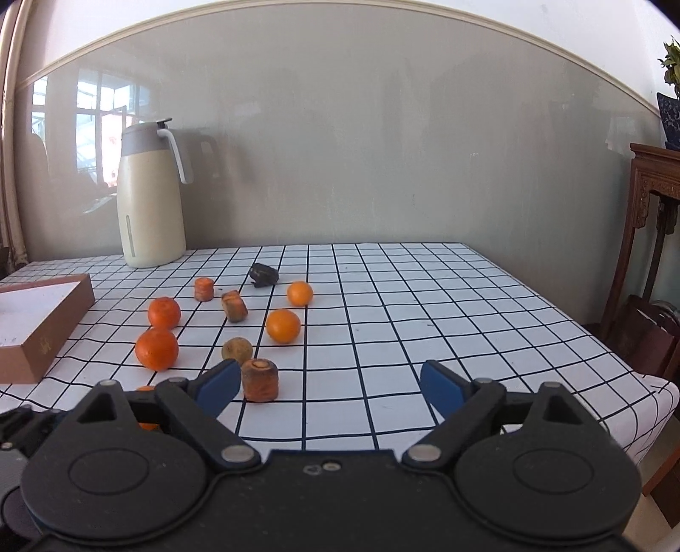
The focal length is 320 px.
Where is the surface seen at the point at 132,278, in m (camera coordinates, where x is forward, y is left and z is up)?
(0.479, 0.358, 0.018)

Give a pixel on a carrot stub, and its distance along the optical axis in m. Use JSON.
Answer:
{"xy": [260, 379], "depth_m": 0.229}

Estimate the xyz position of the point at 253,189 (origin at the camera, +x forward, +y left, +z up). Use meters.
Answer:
(0.628, 0.171, 0.209)

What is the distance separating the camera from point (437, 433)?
0.209 feet

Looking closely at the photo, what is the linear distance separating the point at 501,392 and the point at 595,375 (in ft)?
0.870

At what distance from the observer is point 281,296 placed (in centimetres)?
41.9

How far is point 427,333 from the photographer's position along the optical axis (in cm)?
32.8

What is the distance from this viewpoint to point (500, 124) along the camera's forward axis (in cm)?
59.7

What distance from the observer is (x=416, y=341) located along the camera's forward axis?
31.7cm

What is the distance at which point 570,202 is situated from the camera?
2.210 ft

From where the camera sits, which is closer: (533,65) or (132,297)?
(132,297)

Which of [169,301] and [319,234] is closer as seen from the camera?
[169,301]

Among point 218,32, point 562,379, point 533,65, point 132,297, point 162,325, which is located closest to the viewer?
point 562,379

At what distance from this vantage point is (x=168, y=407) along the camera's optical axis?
0.229 feet

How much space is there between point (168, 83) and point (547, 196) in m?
0.955

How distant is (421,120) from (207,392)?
2.211 ft

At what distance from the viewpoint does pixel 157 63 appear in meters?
0.492

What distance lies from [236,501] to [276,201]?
646 millimetres
